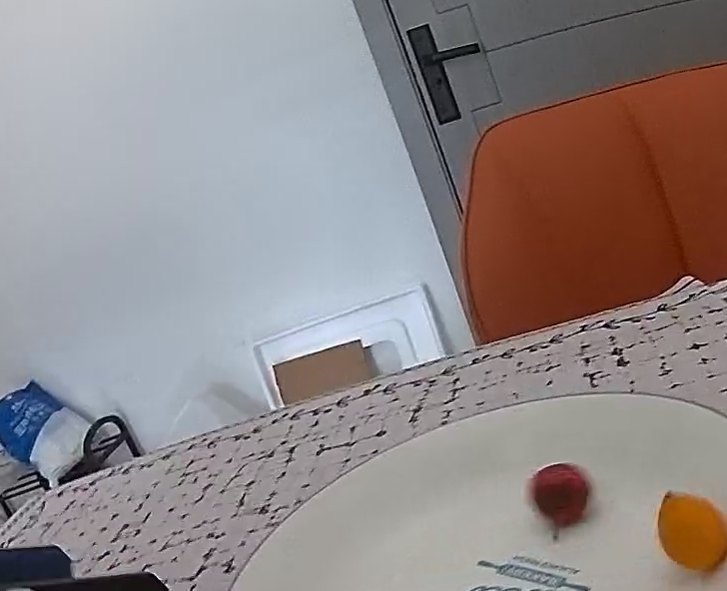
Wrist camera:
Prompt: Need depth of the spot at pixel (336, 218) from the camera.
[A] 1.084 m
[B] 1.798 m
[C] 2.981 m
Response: B

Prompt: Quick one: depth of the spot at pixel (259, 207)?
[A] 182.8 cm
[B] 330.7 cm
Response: A

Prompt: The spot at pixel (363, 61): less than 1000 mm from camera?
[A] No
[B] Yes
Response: A

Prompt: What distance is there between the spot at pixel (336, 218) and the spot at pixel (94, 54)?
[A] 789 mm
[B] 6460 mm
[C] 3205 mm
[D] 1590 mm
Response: A

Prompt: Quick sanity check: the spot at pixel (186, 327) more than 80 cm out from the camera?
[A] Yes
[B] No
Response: A

